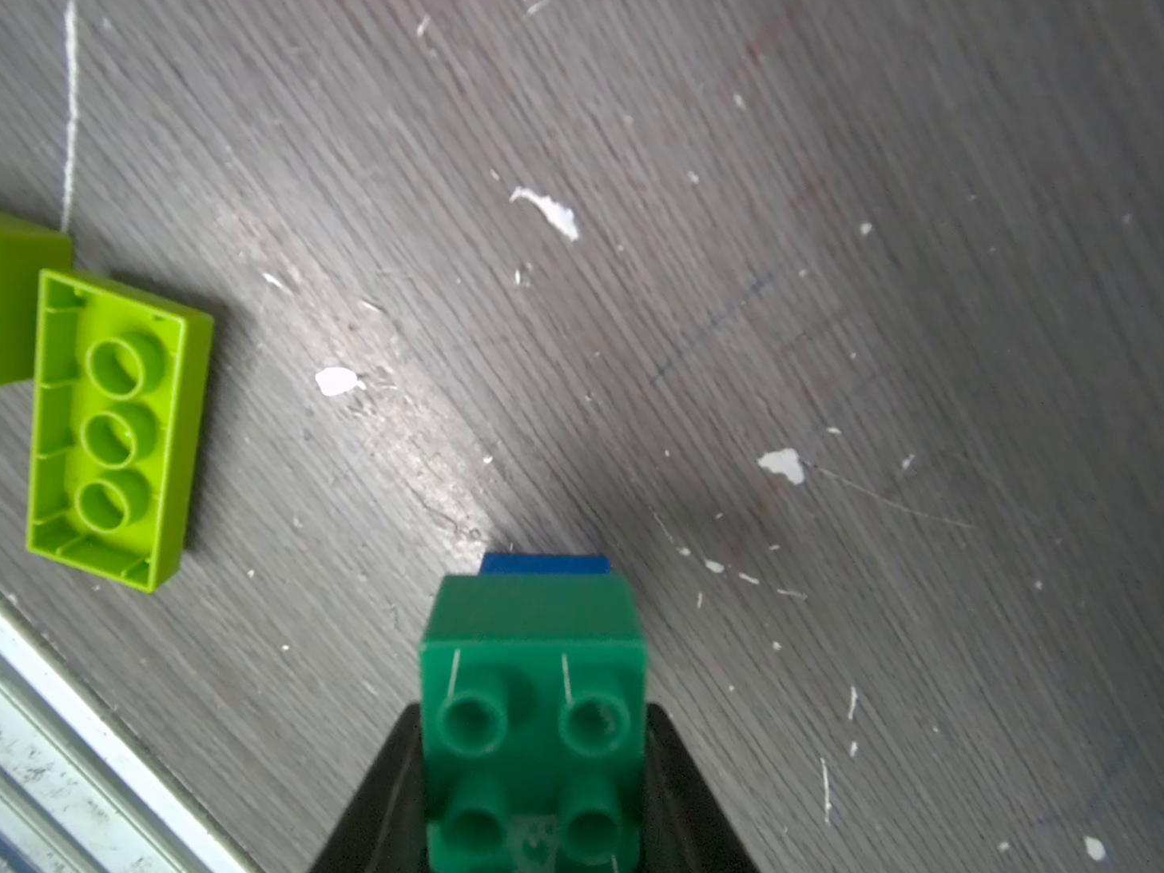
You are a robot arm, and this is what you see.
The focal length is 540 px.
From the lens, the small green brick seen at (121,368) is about 12.2 cm away.
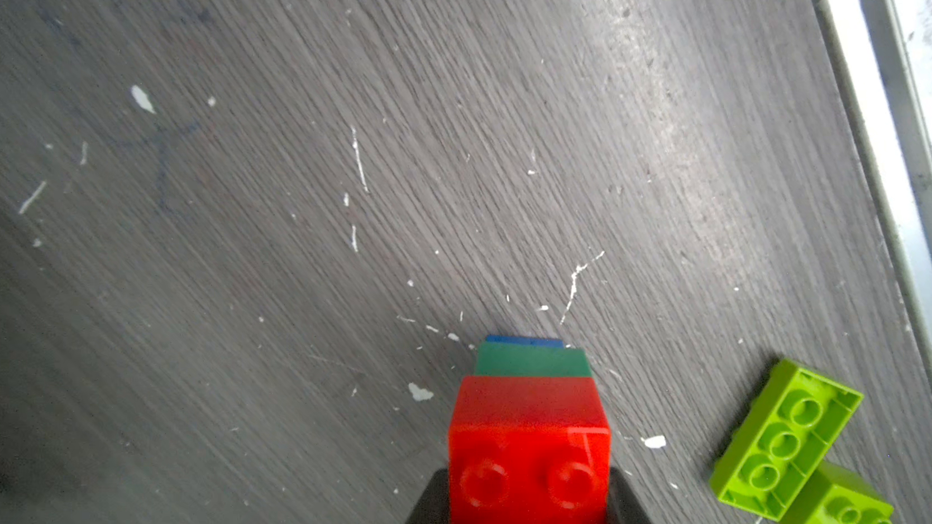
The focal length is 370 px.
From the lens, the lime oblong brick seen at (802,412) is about 15.9 cm away.
